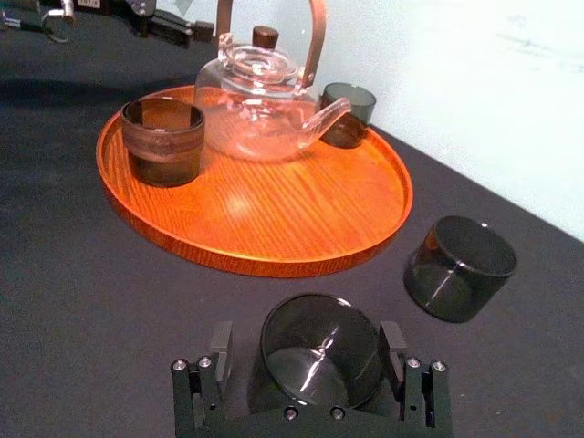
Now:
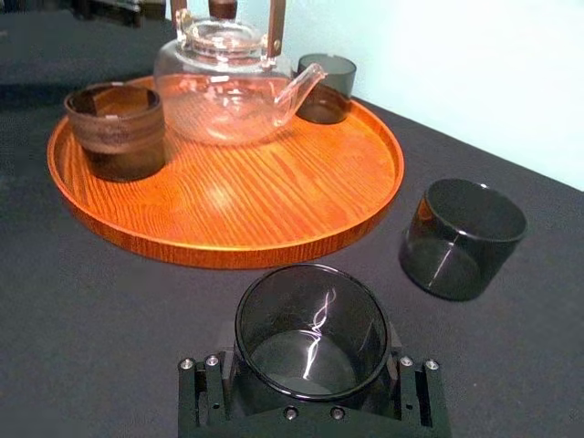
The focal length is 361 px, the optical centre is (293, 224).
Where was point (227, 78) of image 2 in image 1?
[261, 101]
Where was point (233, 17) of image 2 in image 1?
[272, 47]
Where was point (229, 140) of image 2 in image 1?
[256, 156]
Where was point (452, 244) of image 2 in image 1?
[451, 271]
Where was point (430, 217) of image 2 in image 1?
[435, 248]
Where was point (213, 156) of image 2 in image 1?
[241, 170]
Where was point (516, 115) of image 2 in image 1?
[515, 158]
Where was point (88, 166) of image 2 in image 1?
[131, 169]
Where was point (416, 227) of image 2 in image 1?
[422, 254]
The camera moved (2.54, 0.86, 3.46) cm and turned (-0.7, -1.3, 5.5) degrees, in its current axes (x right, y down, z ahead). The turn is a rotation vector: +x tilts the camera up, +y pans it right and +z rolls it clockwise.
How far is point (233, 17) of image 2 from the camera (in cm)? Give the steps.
Same point in image 1: (272, 47)
Lens distortion: small
With the camera's turn undone = (272, 47) rotated by (0.7, 1.3, -5.5) degrees = (263, 44)
Shift in x = 263 - 233 = 30 px
Pixels from centre = 263 - 293 = -30 px
Depth = (focal length · move right - pixels from centre · move ahead) / shift = (361 · 2.54 - (-30) · 3.46) / 30 = (916.94 - (-103.8)) / 30 = 1020.74 / 30 = 34.0 cm
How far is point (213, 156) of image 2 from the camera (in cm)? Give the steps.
Same point in image 1: (241, 170)
Lens distortion: small
With the camera's turn undone = (241, 170) rotated by (0.7, 1.3, -5.5) degrees = (244, 171)
Shift in x = 244 - 213 = 31 px
Pixels from centre = 244 - 293 = -49 px
Depth = (focal length · move right - pixels from centre · move ahead) / shift = (361 · 2.54 - (-49) · 3.46) / 31 = (916.94 - (-169.54)) / 31 = 1086.48 / 31 = 35.0 cm
